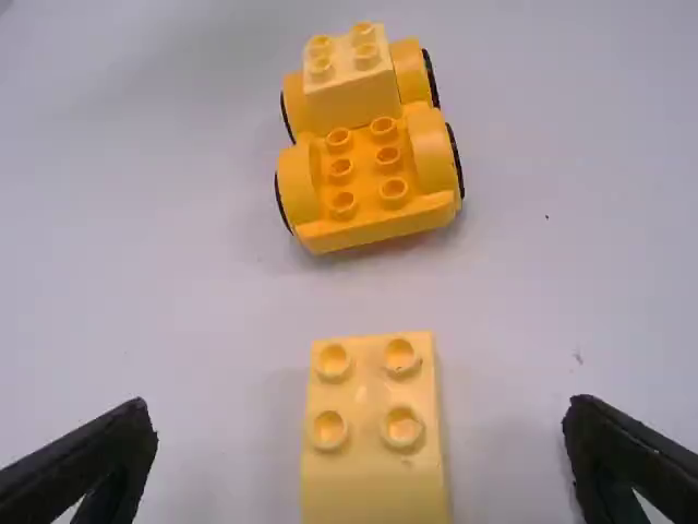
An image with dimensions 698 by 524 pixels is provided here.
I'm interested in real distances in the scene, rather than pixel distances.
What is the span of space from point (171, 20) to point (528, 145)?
1.000 ft

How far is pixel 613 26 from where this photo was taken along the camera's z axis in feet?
0.61

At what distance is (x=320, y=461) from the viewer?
0.09 metres

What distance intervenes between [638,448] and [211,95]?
25.2cm

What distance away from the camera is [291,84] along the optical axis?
165 mm

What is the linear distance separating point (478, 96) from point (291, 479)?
163 millimetres

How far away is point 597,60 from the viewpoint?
0.18 m

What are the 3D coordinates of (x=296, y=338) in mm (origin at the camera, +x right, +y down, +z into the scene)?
(-20, 24, 139)

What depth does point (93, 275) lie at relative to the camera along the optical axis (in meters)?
0.18

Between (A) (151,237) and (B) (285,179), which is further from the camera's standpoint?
(A) (151,237)

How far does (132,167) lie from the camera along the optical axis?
222mm

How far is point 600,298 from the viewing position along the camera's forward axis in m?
0.12

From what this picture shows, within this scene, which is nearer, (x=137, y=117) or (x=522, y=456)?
(x=522, y=456)

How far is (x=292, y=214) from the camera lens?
5.47 inches

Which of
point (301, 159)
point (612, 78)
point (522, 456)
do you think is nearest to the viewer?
point (522, 456)

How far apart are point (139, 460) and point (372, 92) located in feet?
0.41

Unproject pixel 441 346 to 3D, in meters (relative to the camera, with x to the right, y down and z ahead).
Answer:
(0.024, 0.024, 0.125)
